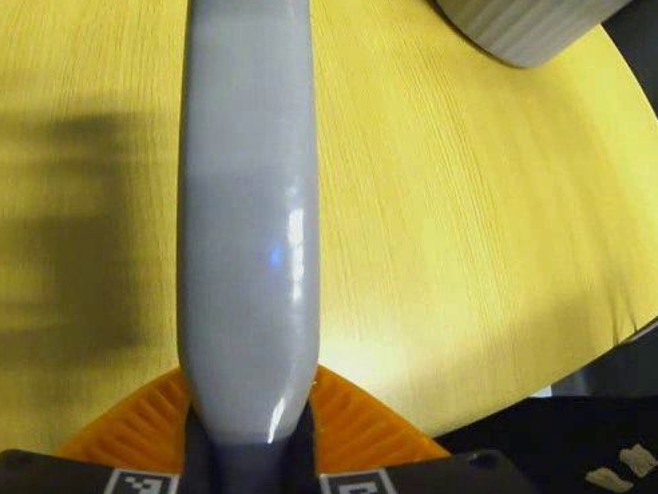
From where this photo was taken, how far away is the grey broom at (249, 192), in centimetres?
10.3 centimetres.
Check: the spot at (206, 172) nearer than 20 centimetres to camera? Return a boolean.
True
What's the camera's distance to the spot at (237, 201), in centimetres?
10.2 centimetres.
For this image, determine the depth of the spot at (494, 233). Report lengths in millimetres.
352 millimetres.
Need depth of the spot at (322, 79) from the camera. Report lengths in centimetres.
32.6 centimetres.
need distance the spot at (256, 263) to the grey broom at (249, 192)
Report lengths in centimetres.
2.0 centimetres.
